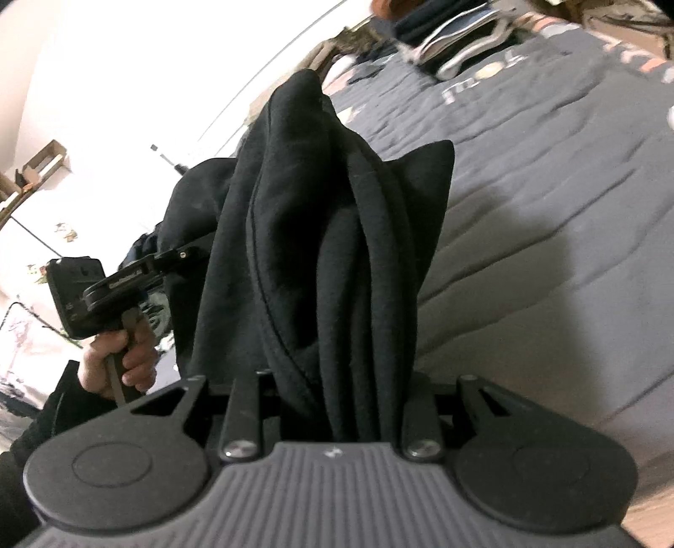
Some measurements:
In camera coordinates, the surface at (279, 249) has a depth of 0.10 m.
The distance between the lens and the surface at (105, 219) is 2.24 m.
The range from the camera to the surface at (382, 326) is 0.09 m.
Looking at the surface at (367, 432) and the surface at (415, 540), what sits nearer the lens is the surface at (415, 540).
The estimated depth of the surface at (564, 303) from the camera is 0.20 m.
